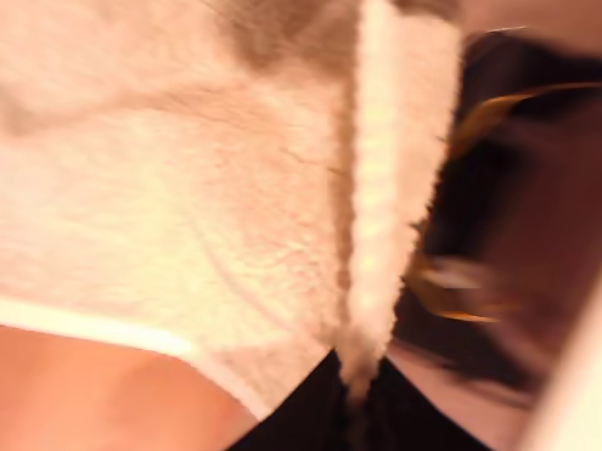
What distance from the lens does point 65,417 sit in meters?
0.25

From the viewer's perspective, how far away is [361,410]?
113mm

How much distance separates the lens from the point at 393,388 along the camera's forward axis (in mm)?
103

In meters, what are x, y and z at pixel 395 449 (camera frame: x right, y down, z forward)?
(0.015, 0.034, 0.083)

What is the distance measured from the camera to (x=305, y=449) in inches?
3.28

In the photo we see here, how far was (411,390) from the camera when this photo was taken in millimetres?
102

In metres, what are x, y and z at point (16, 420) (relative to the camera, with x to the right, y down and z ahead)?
(-0.124, 0.086, 0.249)

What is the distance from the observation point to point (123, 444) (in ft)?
0.81

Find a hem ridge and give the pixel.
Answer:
(370,185)

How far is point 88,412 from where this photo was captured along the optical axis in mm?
248

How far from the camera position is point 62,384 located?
24.6 cm
